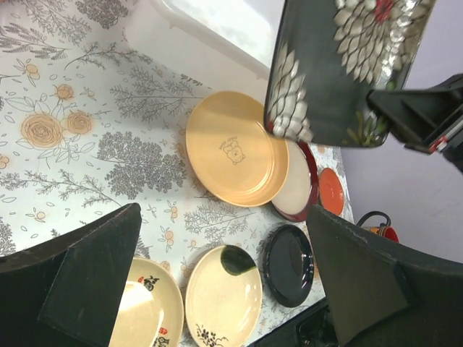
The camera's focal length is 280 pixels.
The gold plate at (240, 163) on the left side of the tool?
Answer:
No.
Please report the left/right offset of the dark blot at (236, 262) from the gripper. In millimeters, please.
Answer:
Something like 18 mm right.
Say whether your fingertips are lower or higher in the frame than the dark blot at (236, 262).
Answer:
The fingertips are higher in the frame.
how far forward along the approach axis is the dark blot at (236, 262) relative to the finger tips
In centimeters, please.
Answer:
10.2 cm from the fingertips.
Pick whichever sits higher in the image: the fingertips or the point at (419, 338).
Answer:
The fingertips are higher in the image.
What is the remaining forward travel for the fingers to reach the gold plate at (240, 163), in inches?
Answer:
It's 9.7 in.
